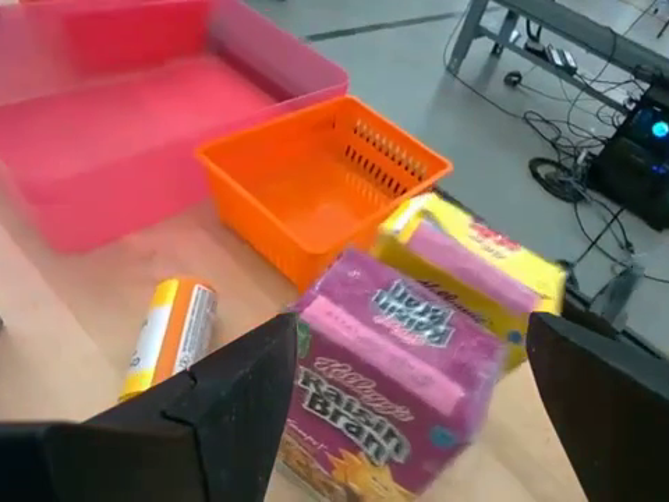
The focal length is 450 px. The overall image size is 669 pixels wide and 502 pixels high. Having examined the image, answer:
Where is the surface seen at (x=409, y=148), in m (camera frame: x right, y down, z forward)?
(0.059, -0.080, 0.350)

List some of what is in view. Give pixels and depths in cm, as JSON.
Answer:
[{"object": "pink Raisin Bran carton", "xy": [386, 354], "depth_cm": 14.2}, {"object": "orange bottle", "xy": [167, 335], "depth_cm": 22.5}, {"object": "yellow-pink carton", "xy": [477, 265], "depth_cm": 17.1}]

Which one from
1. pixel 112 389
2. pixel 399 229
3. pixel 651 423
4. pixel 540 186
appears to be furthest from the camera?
pixel 540 186

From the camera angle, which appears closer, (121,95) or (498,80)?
(121,95)

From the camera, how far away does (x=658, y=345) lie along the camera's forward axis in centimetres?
145.9

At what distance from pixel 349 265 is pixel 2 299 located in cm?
20.6

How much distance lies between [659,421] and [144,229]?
0.990 ft

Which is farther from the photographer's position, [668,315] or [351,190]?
[668,315]

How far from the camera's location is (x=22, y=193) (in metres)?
0.24

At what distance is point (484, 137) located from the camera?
2190 millimetres

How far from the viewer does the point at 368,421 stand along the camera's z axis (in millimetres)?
157

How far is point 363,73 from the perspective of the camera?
2369 millimetres

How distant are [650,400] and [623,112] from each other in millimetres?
2514

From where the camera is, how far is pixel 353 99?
1.201ft

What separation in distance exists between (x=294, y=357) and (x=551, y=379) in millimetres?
56

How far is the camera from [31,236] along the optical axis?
11.22 inches

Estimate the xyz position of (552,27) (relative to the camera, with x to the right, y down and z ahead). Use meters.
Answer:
(1.087, -1.115, 2.160)

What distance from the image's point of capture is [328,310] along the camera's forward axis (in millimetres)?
151
